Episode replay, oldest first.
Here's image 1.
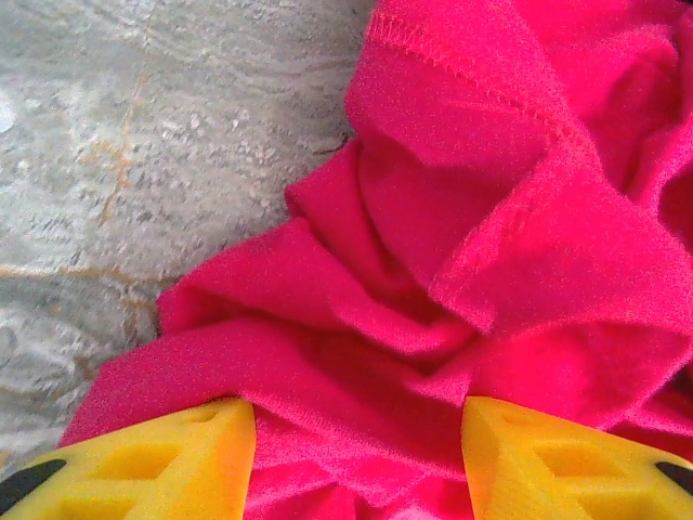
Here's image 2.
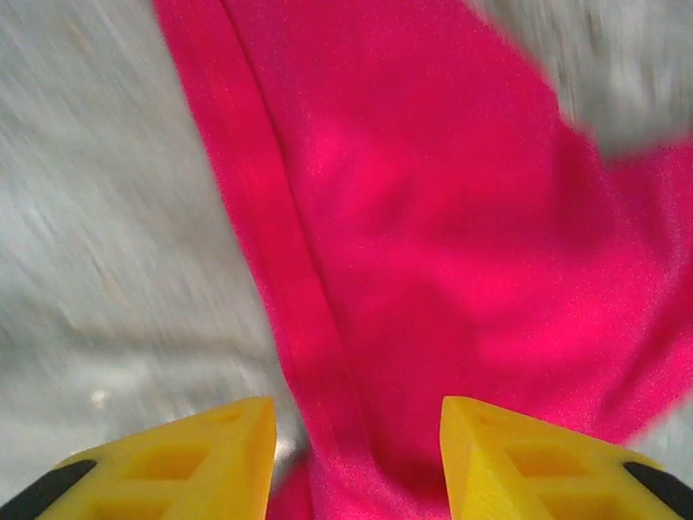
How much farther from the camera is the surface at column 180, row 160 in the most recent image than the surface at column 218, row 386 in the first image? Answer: 11.1 cm
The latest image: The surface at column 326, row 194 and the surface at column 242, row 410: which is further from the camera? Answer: the surface at column 326, row 194
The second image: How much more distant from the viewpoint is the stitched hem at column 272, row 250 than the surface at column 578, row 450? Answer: 14.8 cm
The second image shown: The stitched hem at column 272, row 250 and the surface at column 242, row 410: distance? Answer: 13.8 cm
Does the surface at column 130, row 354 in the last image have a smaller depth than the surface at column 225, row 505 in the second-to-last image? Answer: no
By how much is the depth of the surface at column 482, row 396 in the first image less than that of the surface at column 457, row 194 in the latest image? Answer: 15.4 cm
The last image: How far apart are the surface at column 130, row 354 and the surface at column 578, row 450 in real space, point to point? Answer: 19.7 cm
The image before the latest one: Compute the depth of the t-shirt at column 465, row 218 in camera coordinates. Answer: 8.4 cm
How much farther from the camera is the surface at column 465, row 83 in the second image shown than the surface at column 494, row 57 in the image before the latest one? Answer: 15.2 cm
